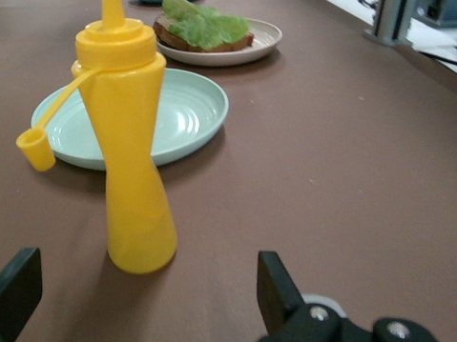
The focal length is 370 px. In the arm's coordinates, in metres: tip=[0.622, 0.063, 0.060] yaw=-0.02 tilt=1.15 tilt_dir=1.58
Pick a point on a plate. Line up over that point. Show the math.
Plate: pixel (192, 110)
Spot straight below the gripper: (165, 337)
Gap right in the image ≈ 0.026 m
Gap up in the image ≈ 0.243 m
Image right, in the arm's axes = (cos(yaw), sin(yaw)) = (cos(-0.02), sin(-0.02)) = (1.000, -0.020)
Image up, in the arm's axes = (-sin(yaw), cos(yaw)) = (0.020, 1.000)
Move = gap right · image right + gap up · image up = 0.026 · (1.000, -0.020) + 0.243 · (0.020, 1.000) = (0.031, 0.242) m
Goal = tip + move = (0.622, 0.063) + (0.031, 0.242) = (0.653, 0.305) m
Distance to move = √(0.031² + 0.242²) = 0.244 m
Lined up already (within 0.02 m)? 0.244 ≥ 0.02, so no
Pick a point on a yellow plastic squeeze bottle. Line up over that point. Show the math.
Yellow plastic squeeze bottle: pixel (115, 45)
Spot straight below the gripper: (165, 337)
Gap right in the image ≈ -0.010 m
Gap up in the image ≈ 0.050 m
Image right, in the arm's axes = (cos(yaw), sin(yaw)) = (cos(-0.02), sin(-0.02)) = (1.000, -0.020)
Image up, in the arm's axes = (-sin(yaw), cos(yaw)) = (0.020, 1.000)
Move = gap right · image right + gap up · image up = -0.010 · (1.000, -0.020) + 0.050 · (0.020, 1.000) = (-0.009, 0.050) m
Goal = tip + move = (0.622, 0.063) + (-0.009, 0.050) = (0.613, 0.113) m
Distance to move = √((-0.009)² + 0.050²) = 0.051 m
Lined up already (within 0.02 m)? 0.051 ≥ 0.02, so no
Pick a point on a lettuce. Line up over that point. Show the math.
Lettuce: pixel (200, 26)
Spot straight below the gripper: (165, 337)
Gap right in the image ≈ 0.049 m
Gap up in the image ≈ 0.429 m
Image right, in the arm's axes = (cos(yaw), sin(yaw)) = (cos(-0.02), sin(-0.02)) = (1.000, -0.020)
Image up, in the arm's axes = (-sin(yaw), cos(yaw)) = (0.020, 1.000)
Move = gap right · image right + gap up · image up = 0.049 · (1.000, -0.020) + 0.429 · (0.020, 1.000) = (0.058, 0.428) m
Goal = tip + move = (0.622, 0.063) + (0.058, 0.428) = (0.680, 0.491) m
Distance to move = √(0.058² + 0.428²) = 0.432 m
Lined up already (within 0.02 m)? 0.432 ≥ 0.02, so no
